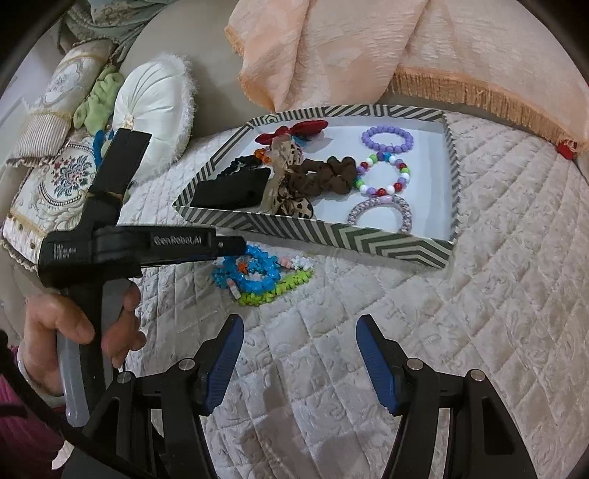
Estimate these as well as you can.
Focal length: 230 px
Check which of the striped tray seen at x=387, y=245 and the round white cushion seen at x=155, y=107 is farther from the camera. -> The round white cushion
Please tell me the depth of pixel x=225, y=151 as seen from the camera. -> 0.331 meters
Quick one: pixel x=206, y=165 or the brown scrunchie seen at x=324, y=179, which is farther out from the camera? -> Pixel x=206, y=165
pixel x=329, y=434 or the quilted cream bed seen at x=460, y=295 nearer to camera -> Pixel x=329, y=434
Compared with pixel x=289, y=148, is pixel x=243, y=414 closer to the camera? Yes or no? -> Yes
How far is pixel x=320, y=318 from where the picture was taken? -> 0.166 meters
